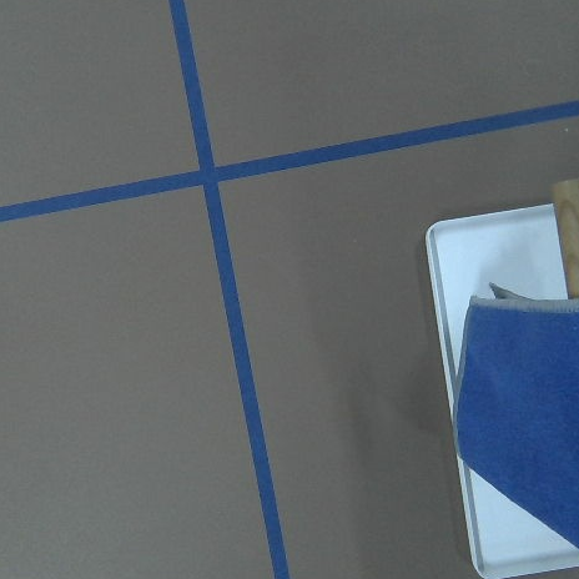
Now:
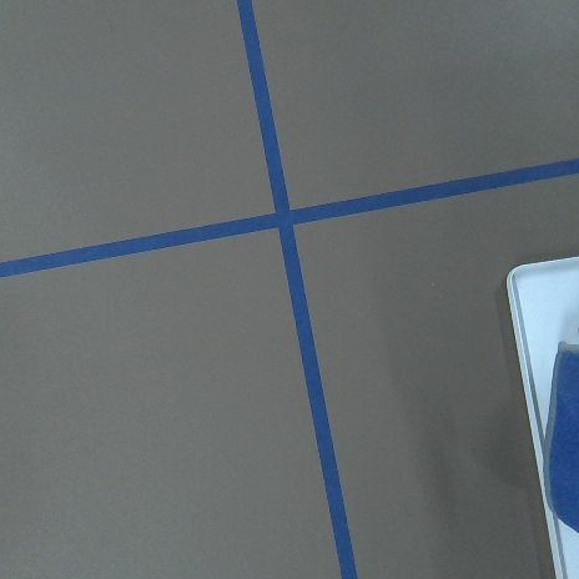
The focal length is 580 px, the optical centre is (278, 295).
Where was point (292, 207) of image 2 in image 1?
[216, 165]
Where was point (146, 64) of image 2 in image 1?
[66, 16]
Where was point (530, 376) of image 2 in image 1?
[446, 329]
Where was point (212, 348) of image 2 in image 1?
[138, 305]
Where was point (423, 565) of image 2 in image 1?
[342, 508]
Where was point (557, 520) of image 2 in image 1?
[466, 467]
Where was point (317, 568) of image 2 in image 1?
[242, 512]
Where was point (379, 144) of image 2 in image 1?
[303, 99]
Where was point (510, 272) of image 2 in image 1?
[429, 228]
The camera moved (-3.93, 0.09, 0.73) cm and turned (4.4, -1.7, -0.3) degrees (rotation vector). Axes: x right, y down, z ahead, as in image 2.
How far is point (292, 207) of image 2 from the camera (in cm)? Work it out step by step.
In image 1: (216, 165)
Lens distortion: small
With the camera's turn undone = (216, 165) rotated by (-4.4, 1.7, 0.3) degrees = (235, 211)
Disparity in x = 235 − 292 = -57 px
Pixels from centre = 235 − 278 = -43 px
Depth = (focal length × move right − pixels from centre × move ahead) / disparity = (580 × (-3.93) − (-43) × 0.73) / (-57) = (-2279.4 − (-31.39)) / (-57) = -2248.01 / (-57) = 39.4 cm
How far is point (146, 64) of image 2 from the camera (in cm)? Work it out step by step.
In image 1: (66, 16)
Lens distortion: small
With the camera's turn undone = (66, 16) rotated by (-4.4, 1.7, 0.3) degrees = (93, 70)
Disparity in x = 93 − 146 = -53 px
Pixels from centre = 93 − 278 = -185 px
Depth = (focal length × move right − pixels from centre × move ahead) / disparity = (580 × (-3.93) − (-185) × 0.73) / (-53) = (-2279.4 − (-135.05)) / (-53) = -2144.35 / (-53) = 40.5 cm
